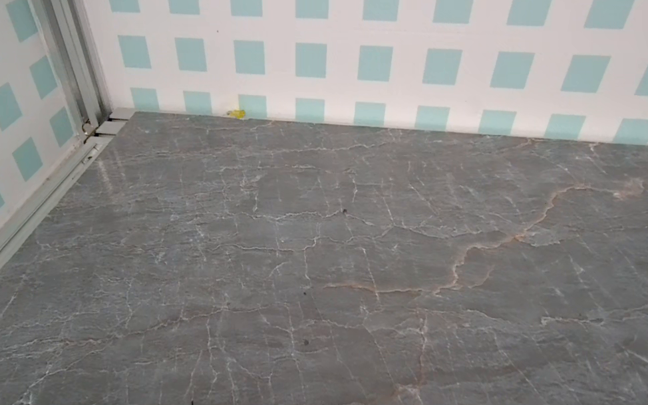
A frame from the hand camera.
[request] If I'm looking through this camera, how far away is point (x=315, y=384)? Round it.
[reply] around 22 centimetres
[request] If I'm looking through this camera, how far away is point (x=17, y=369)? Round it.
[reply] around 22 centimetres
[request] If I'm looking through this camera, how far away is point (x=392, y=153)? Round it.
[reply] around 39 centimetres
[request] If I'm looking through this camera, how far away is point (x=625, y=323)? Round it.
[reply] around 26 centimetres
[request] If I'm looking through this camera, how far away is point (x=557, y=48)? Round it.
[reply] around 41 centimetres
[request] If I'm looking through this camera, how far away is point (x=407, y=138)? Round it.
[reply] around 41 centimetres
